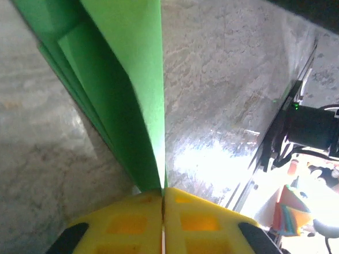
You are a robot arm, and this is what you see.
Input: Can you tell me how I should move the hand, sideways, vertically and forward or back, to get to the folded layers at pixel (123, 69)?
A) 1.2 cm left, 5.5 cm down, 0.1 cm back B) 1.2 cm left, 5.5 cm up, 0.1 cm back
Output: B)
